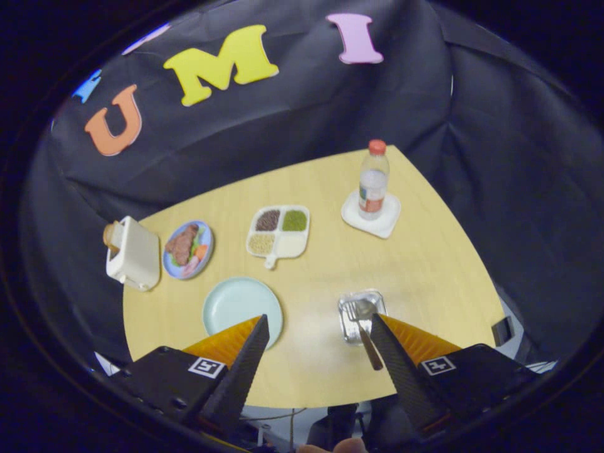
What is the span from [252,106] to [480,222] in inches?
42.24

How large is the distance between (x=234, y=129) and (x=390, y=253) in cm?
67.8

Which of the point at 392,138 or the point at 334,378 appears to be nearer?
the point at 334,378

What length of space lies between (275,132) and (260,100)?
16.0 centimetres

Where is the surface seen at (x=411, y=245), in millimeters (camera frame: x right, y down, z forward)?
(253, 51, 419)

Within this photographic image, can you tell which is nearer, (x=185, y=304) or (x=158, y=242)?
(x=185, y=304)

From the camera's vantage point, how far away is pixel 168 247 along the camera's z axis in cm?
52.7

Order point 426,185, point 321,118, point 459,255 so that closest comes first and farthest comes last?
1. point 459,255
2. point 426,185
3. point 321,118

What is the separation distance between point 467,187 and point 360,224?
0.657 meters

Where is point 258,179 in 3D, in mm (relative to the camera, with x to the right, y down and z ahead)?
(-156, -190, 693)

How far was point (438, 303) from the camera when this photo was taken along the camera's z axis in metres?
0.319

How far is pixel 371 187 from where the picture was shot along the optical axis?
1.244 feet

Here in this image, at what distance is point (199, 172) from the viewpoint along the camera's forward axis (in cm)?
73.3

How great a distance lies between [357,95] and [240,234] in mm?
685

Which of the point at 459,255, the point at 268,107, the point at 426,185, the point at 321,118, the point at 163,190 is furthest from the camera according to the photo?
the point at 163,190

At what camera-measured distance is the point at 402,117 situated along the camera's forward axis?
0.671 m

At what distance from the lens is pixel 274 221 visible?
53.8cm

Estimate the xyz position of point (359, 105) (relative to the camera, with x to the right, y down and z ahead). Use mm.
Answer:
(202, -535, 618)

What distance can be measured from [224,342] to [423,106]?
101.6cm

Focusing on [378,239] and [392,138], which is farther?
[392,138]

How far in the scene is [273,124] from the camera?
641 mm

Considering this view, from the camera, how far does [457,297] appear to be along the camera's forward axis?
1.019ft

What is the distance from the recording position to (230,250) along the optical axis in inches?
20.72
